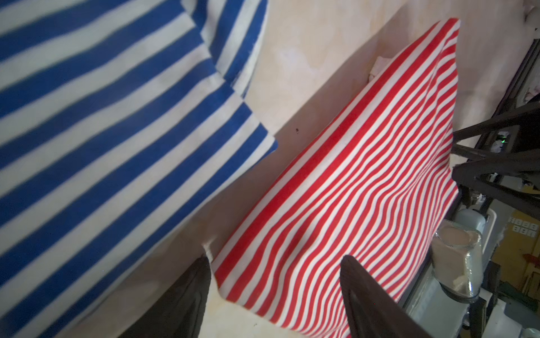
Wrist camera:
Am I to the right of the cloth at (x=360, y=198), meaning I should slide left? True or false?
false
After going 1.9 cm forward, am I still short of the cloth at (x=360, y=198)? True or false?
true
Find the gripper-frame vertical offset from the pointing axis to the cloth at (x=360, y=198).
Shift 1.3 cm up to line up.
